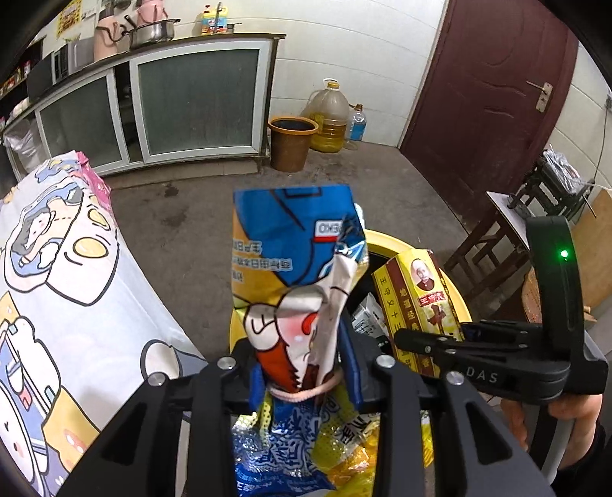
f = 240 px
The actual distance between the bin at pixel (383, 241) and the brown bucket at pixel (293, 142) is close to 97.8 cm.
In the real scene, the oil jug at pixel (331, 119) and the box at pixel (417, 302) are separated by 144.8 cm, point to point.
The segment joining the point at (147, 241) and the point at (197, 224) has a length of 23.1 cm.
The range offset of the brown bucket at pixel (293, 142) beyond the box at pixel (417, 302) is 89.2 cm.
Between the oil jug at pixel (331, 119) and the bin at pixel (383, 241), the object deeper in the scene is the oil jug.
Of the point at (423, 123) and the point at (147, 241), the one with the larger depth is the point at (423, 123).
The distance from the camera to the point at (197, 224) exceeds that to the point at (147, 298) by 67.9 cm.
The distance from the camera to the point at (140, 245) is 78.4 cm.
